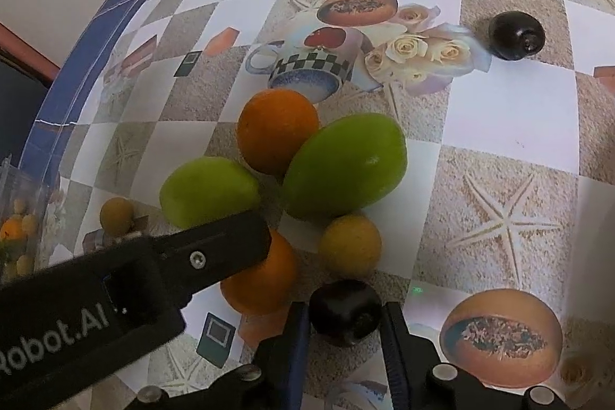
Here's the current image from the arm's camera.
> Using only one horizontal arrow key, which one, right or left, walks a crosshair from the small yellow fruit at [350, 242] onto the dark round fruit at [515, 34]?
right
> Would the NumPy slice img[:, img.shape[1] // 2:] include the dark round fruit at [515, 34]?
yes
